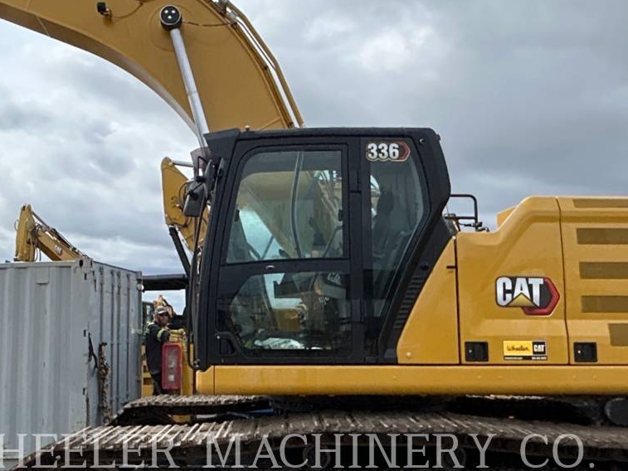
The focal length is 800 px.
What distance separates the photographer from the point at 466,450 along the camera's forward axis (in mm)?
4637

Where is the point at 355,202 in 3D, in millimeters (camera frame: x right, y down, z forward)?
(227, -185, 4498)

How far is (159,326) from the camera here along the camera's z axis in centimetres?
1051

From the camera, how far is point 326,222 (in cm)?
451

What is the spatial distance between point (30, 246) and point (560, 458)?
12547 mm

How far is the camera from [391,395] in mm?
4853

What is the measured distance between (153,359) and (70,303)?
1829 millimetres

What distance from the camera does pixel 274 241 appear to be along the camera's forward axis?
4475 mm

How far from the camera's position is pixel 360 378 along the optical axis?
4384 mm

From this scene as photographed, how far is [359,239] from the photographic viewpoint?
4.46m

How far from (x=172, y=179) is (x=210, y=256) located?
429 cm

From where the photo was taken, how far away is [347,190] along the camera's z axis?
14.8 ft

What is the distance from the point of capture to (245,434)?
429 centimetres

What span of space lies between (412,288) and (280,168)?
1002 millimetres

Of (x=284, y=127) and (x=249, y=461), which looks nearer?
(x=249, y=461)

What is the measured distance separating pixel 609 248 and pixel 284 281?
1.87 metres

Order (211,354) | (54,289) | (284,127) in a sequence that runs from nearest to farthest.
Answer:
(211,354), (284,127), (54,289)

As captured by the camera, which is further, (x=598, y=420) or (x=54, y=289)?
(x=54, y=289)

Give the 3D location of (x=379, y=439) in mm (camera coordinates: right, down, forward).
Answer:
(350, 1112, 4399)

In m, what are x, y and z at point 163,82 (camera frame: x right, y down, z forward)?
(-1.08, -1.10, 5.64)

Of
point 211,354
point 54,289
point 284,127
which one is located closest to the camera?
point 211,354

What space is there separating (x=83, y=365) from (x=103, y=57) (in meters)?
4.06

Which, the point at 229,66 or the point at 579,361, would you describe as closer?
the point at 579,361
